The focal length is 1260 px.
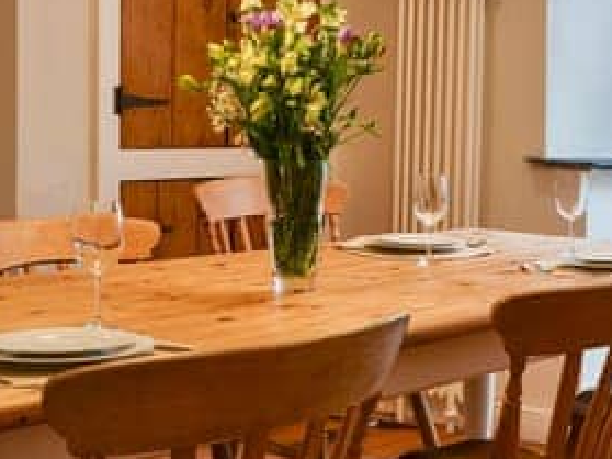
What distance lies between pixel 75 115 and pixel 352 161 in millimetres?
1265

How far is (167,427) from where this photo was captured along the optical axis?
1.33 metres

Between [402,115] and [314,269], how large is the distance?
241 centimetres

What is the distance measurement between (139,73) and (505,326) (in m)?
2.64

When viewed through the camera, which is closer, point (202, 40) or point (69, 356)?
point (69, 356)

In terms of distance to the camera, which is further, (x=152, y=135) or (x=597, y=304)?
(x=152, y=135)

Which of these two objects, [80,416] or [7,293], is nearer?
[80,416]

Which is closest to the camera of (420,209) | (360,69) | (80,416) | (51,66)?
(80,416)

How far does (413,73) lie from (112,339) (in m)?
3.06

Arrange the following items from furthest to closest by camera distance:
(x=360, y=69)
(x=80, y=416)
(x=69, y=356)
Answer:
1. (x=360, y=69)
2. (x=69, y=356)
3. (x=80, y=416)

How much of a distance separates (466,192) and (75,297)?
2.47m

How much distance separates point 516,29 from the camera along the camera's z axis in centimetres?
439

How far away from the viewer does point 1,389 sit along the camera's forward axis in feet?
5.04

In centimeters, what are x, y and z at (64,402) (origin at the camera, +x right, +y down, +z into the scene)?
(-24, 17, 129)

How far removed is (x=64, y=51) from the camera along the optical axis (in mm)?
4013

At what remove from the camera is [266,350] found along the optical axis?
1.36 meters

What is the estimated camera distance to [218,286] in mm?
2432

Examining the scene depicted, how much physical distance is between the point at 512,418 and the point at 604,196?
2517 millimetres

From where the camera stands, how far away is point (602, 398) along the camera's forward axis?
6.59 ft

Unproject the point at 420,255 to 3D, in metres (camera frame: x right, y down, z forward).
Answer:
(0.26, 0.06, 2.86)

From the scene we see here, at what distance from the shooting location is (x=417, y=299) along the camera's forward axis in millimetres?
2225

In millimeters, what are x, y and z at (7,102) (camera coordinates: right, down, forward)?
(-909, -391, 3914)

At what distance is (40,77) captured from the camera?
155 inches
